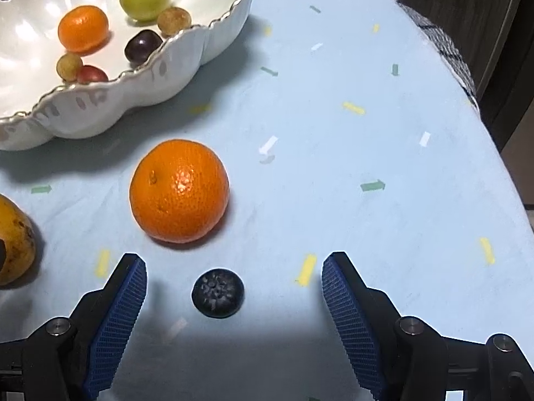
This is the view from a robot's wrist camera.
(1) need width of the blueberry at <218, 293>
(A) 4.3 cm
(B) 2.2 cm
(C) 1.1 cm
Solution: B
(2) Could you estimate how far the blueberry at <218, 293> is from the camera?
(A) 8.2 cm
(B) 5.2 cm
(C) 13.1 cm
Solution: C
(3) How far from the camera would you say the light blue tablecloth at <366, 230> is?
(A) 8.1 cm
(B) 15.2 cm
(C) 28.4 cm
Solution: B
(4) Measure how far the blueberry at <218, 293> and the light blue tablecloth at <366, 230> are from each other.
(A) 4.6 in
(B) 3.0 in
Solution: B
